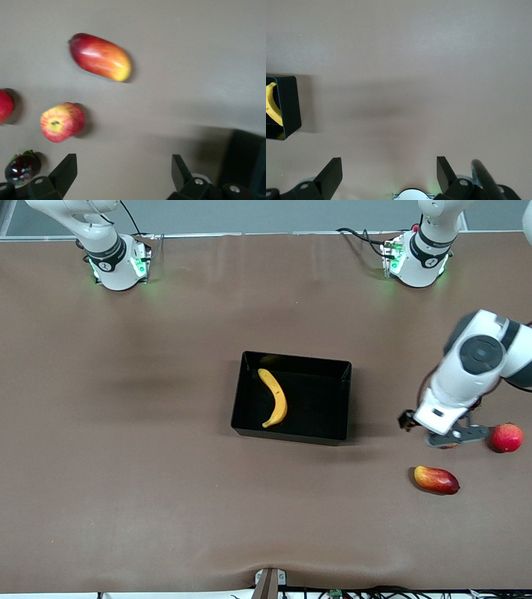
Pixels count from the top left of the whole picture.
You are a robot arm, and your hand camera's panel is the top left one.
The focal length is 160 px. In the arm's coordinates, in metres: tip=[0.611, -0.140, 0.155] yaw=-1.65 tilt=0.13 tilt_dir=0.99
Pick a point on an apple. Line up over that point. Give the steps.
Apple: at (61, 122)
Spot straight below the gripper: (138, 130)
Error right in the image ~ -0.128 m
Error up in the image ~ 0.025 m
Image right, in the arm's axes = (cos(yaw), sin(yaw)) = (cos(-1.65), sin(-1.65)) = (-0.079, -0.997)
Image up, in the arm's axes = (-sin(yaw), cos(yaw)) = (0.997, -0.079)
Move = error right * image right + error up * image up = -0.128 * (-0.079, -0.997) + 0.025 * (0.997, -0.079) = (0.035, 0.126) m
Target = tip + move = (0.611, -0.140) + (0.035, 0.126) = (0.646, -0.014) m
Distance to move = sqrt(0.035**2 + 0.126**2) = 0.131 m
Already lined up (within 0.02 m)? 0.131 >= 0.02, so no
